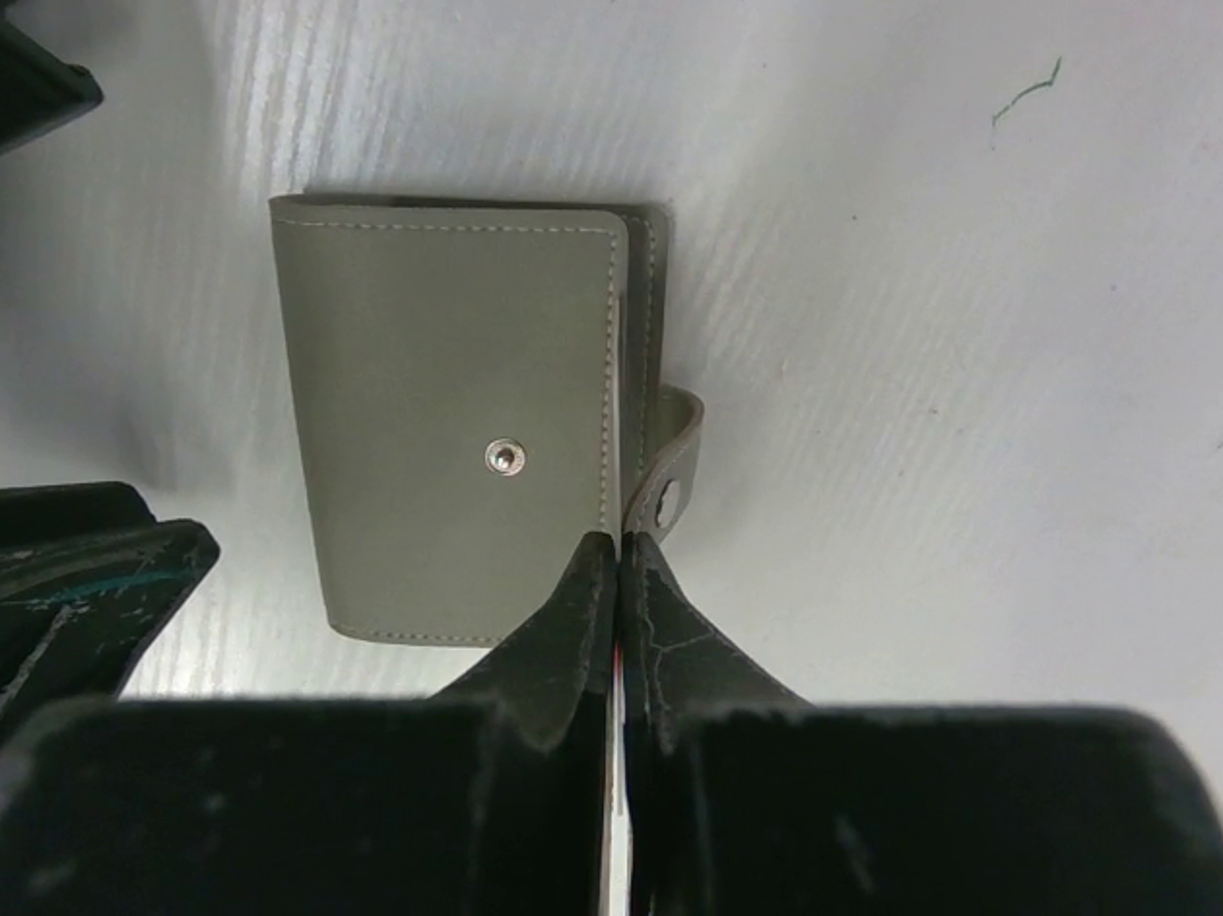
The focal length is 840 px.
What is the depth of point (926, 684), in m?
0.24
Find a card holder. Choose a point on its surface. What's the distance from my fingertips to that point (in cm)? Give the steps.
Where the fingertips would meet: at (617, 548), depth ≈ 15.0 cm
Card holder: at (501, 439), depth ≈ 17.6 cm
Forward = object depth - fingertip depth = 17.6 - 15.0 = 2.6 cm
Right of the fingertips ≈ -2.5 cm
Down from the fingertips ≈ -2.0 cm
Straight-line distance = √(forward² + right² + down²) = √(2.6² + (-2.5)² + (-2.0)²) = 4.1 cm
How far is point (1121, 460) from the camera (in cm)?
21.1
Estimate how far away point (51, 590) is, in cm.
15.2
